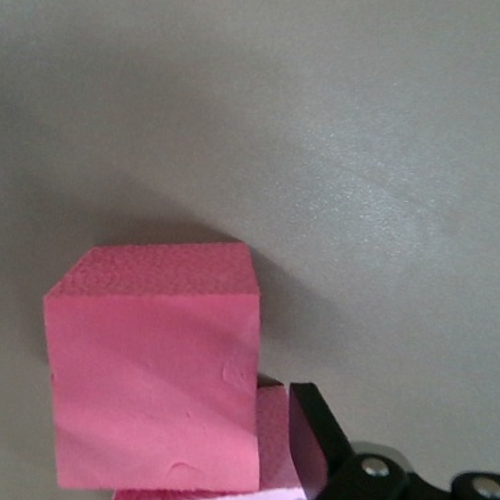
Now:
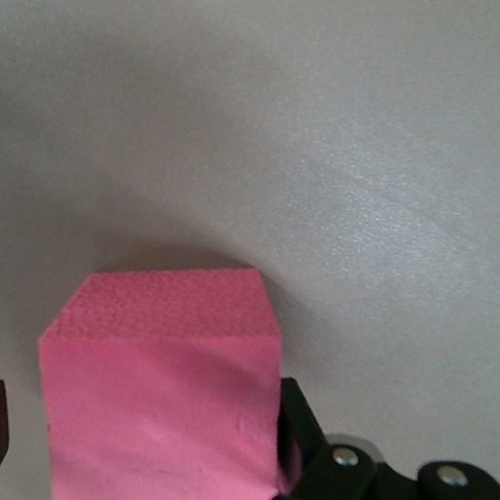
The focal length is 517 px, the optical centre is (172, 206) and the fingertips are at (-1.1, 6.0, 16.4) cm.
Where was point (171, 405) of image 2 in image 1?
[161, 356]
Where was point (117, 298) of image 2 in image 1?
[115, 266]
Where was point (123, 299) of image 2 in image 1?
[120, 267]
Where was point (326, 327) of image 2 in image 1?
[305, 295]
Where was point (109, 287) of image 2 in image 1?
[108, 257]
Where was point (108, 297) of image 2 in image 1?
[107, 265]
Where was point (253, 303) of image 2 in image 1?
[238, 269]
